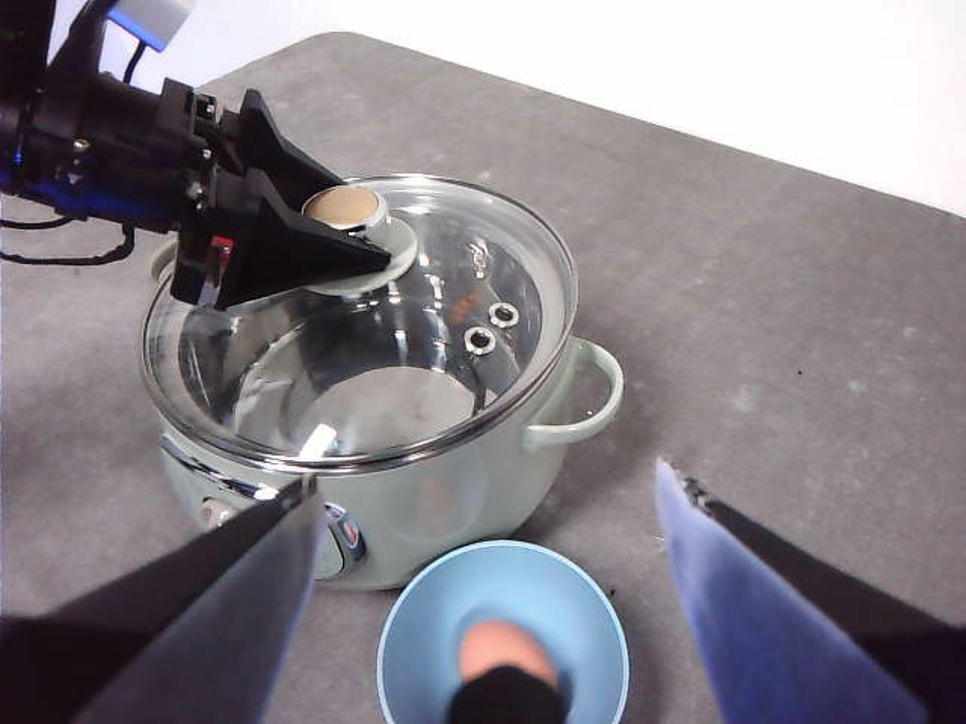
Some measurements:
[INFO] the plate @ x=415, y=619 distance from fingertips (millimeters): 249
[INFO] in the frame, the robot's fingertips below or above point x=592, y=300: below
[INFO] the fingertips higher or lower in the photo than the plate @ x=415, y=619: higher
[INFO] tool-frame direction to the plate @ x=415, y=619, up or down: down
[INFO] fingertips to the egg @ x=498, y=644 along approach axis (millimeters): 157
